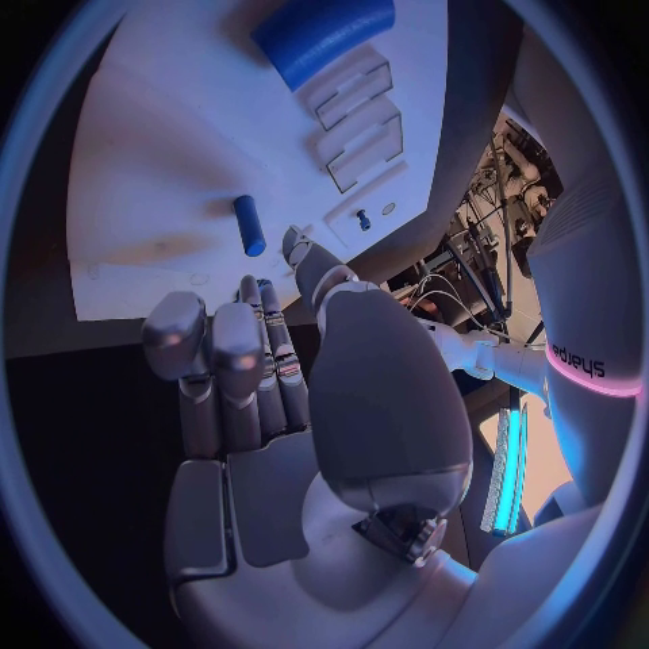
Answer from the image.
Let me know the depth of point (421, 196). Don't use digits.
nine inches
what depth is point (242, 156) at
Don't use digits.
four inches
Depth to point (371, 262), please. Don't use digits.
seventeen inches
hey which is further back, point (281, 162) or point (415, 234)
point (415, 234)
